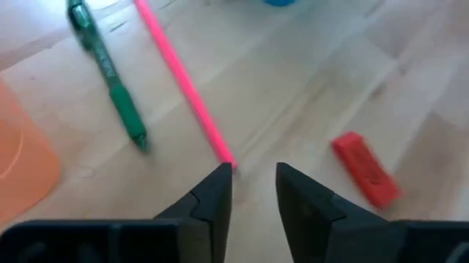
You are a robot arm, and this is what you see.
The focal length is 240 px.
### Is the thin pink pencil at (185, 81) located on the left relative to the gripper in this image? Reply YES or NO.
YES

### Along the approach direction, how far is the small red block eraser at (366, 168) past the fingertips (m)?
The approach-axis offset between the TCP and the small red block eraser at (366, 168) is 0.045 m.

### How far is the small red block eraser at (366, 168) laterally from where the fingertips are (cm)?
The left-right offset of the small red block eraser at (366, 168) with respect to the end effector is 7.7 cm to the right.

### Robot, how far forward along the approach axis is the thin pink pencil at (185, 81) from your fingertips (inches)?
The axial distance from the jaws to the thin pink pencil at (185, 81) is 2.7 in.

